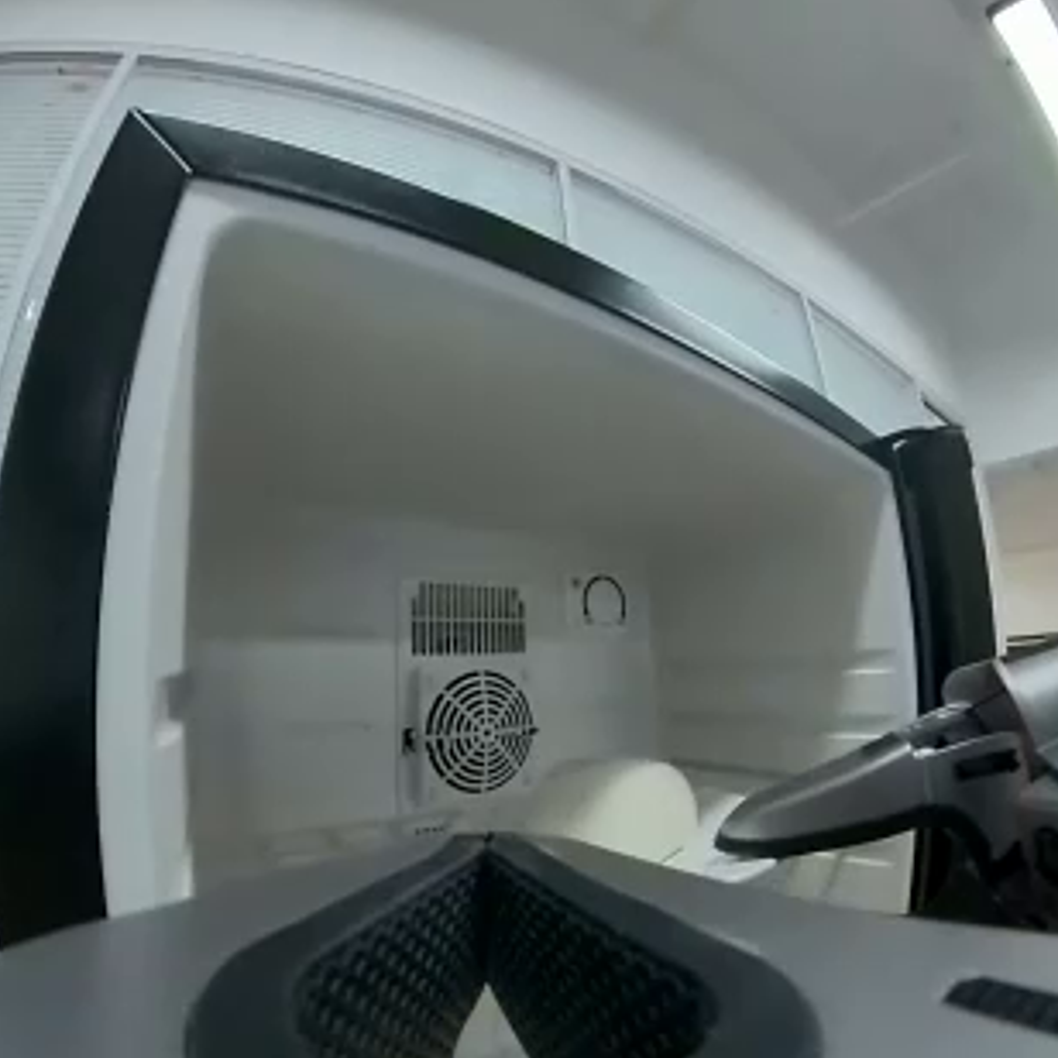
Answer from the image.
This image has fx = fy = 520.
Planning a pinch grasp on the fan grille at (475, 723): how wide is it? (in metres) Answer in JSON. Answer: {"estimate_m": 0.080}
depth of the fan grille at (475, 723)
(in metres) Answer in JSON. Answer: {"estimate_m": 0.325}
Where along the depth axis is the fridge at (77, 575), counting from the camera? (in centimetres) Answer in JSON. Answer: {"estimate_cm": 7.4}
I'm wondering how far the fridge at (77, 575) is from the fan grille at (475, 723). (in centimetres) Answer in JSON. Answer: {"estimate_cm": 27.4}
